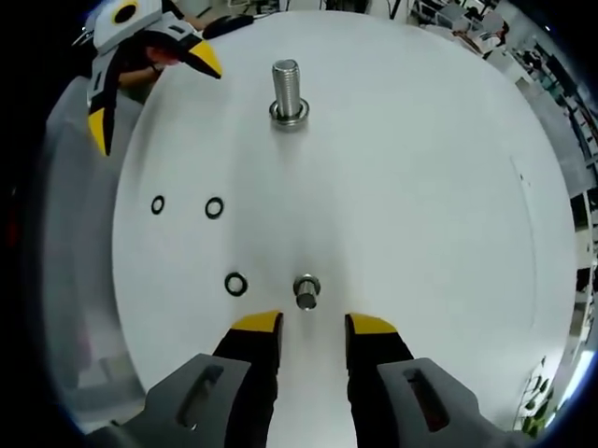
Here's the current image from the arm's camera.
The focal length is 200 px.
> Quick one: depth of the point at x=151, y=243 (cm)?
about 14.9 centimeters
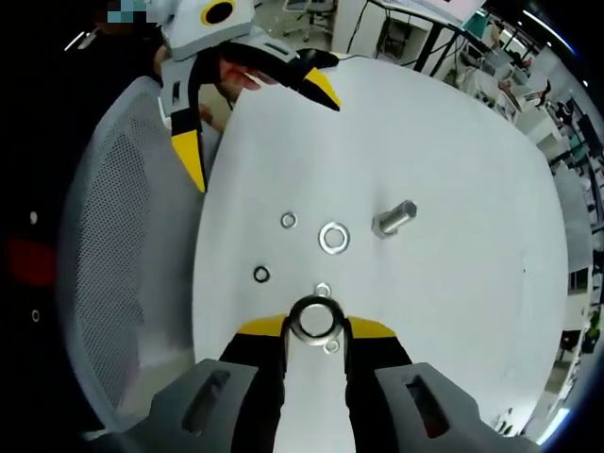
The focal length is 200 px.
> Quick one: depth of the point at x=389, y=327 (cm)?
about 20.6 centimeters
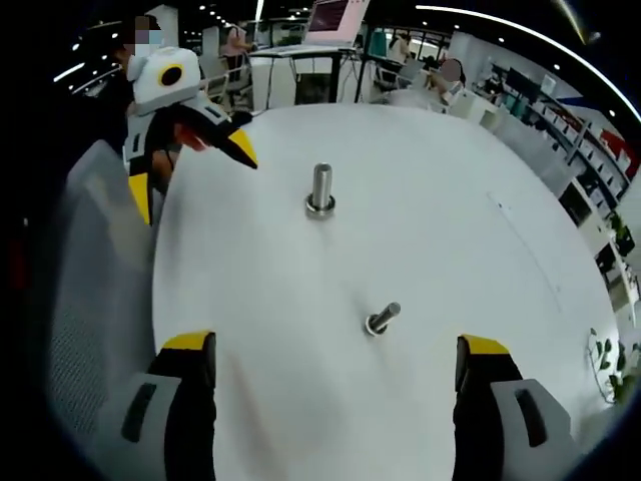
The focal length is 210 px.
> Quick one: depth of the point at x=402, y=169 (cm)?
about 34.6 centimeters
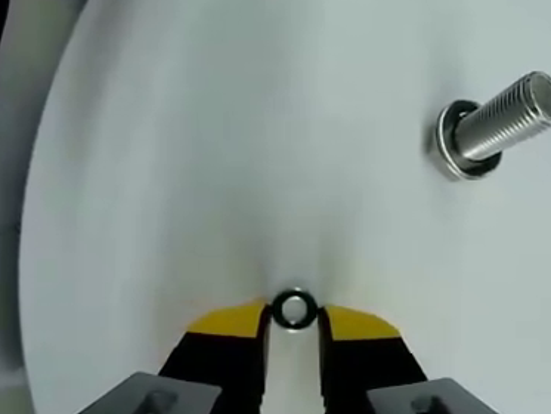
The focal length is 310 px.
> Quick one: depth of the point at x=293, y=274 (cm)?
about 13.1 centimeters
